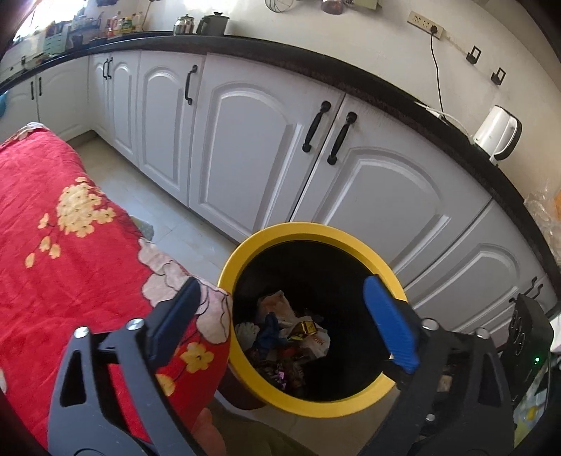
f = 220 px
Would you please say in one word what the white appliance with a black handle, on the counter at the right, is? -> Kettle
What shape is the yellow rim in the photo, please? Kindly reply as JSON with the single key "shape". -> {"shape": "round"}
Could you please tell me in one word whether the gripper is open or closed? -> Open
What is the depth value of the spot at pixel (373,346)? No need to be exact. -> about 274 millimetres
